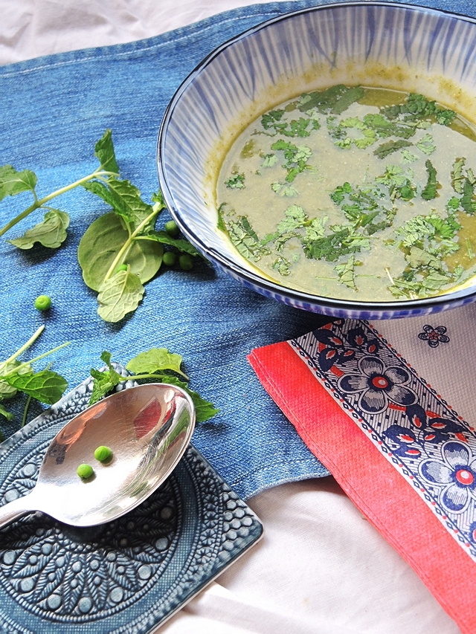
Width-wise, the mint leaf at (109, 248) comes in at 0.037 metres.
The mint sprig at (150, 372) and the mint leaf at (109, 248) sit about 0.073 metres from each other.
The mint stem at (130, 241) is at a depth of 0.454 metres.
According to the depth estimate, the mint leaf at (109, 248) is 0.458 metres from the camera.
